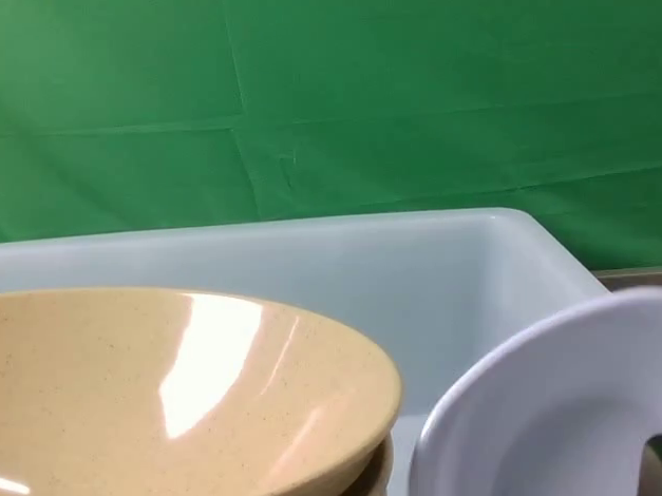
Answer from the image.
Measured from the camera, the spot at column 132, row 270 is 73 centimeters away.
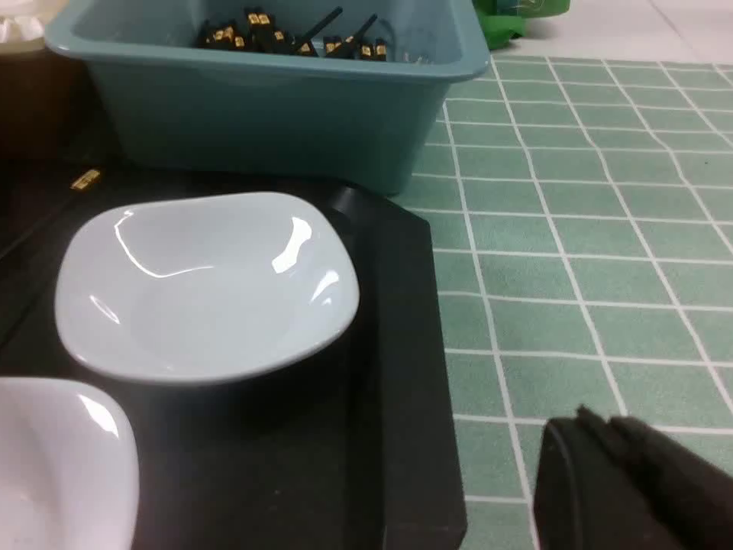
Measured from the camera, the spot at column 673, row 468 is 9 centimeters away.
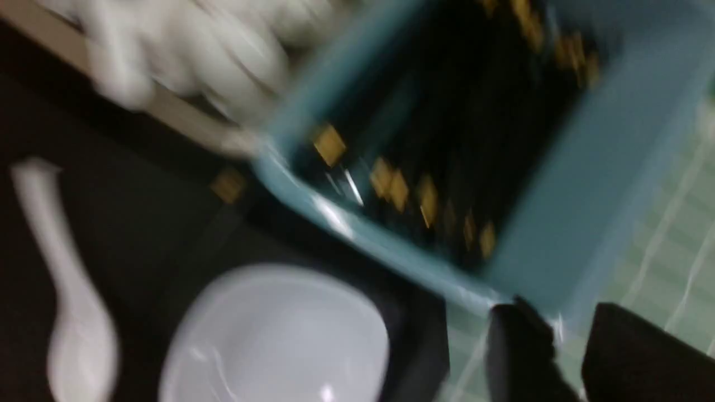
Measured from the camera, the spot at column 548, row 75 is 37 centimeters away.
